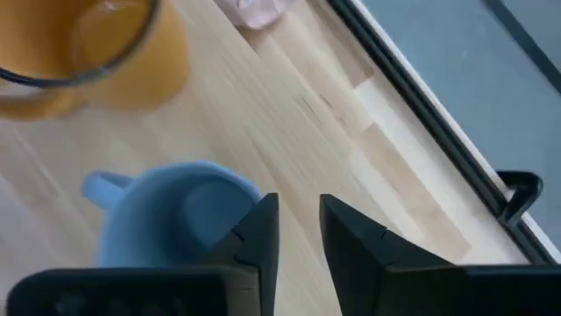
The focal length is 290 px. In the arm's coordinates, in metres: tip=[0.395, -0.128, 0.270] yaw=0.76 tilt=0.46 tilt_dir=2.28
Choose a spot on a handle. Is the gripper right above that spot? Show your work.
Handle: at (106, 183)
Going straight down, the gripper lands at: (288, 193)
Error right in the picture ≈ -0.101 m
Error up in the picture ≈ 0.009 m
Picture right, in the arm's axes = (cos(yaw), sin(yaw)) = (cos(0.76), sin(0.76)) = (0.725, 0.689)
Picture up, in the arm's axes = (-sin(yaw), cos(yaw)) = (-0.689, 0.725)
Move = error right × picture right + error up × picture up = -0.101 × (0.725, 0.689) + 0.009 × (-0.689, 0.725) = (-0.079, -0.063) m
Target = tip + move = (0.395, -0.128) + (-0.079, -0.063) = (0.316, -0.191) m
Length of the move = √((-0.079)² + (-0.063)²) = 0.101 m
Lined up (within 0.02 m)? 0.101 ≥ 0.02, so no
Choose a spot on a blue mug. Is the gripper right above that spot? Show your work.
Blue mug: at (173, 209)
Going straight down, the gripper lands at: (288, 193)
Error right in the picture ≈ -0.087 m
Error up in the picture ≈ -0.010 m
Picture right, in the arm's axes = (cos(yaw), sin(yaw)) = (cos(0.76), sin(0.76)) = (0.725, 0.689)
Picture up, in the arm's axes = (-sin(yaw), cos(yaw)) = (-0.689, 0.725)
Move = error right × picture right + error up × picture up = -0.087 × (0.725, 0.689) + (-0.010) × (-0.689, 0.725) = (-0.056, -0.067) m
Target = tip + move = (0.395, -0.128) + (-0.056, -0.067) = (0.339, -0.195) m
Length of the move = √((-0.056)² + (-0.067)²) = 0.087 m
Lined up (within 0.02 m)? 0.087 ≥ 0.02, so no
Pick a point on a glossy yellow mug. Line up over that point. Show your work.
Glossy yellow mug: at (94, 51)
Going straight down, the gripper lands at: (288, 193)
Error right in the picture ≈ -0.159 m
Error up in the picture ≈ 0.115 m
Picture right, in the arm's axes = (cos(yaw), sin(yaw)) = (cos(0.76), sin(0.76)) = (0.725, 0.689)
Picture up, in the arm's axes = (-sin(yaw), cos(yaw)) = (-0.689, 0.725)
Move = error right × picture right + error up × picture up = -0.159 × (0.725, 0.689) + 0.115 × (-0.689, 0.725) = (-0.195, -0.026) m
Target = tip + move = (0.395, -0.128) + (-0.195, -0.026) = (0.200, -0.154) m
Length of the move = √((-0.195)² + (-0.026)²) = 0.197 m
Lined up already (within 0.02 m)? 0.197 ≥ 0.02, so no
